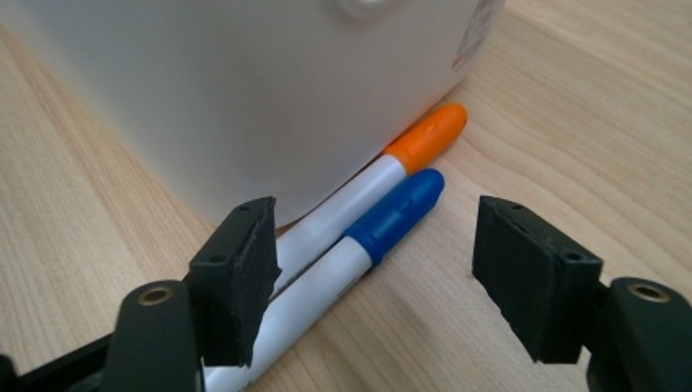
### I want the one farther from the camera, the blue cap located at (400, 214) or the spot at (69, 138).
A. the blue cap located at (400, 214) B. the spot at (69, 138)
B.

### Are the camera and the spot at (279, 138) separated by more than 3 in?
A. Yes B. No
A.

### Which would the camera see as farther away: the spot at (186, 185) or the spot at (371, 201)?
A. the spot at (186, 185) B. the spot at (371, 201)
B.

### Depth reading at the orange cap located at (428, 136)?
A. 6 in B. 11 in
A.

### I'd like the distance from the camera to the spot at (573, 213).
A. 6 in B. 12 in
A.

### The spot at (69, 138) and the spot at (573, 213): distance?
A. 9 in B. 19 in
A.

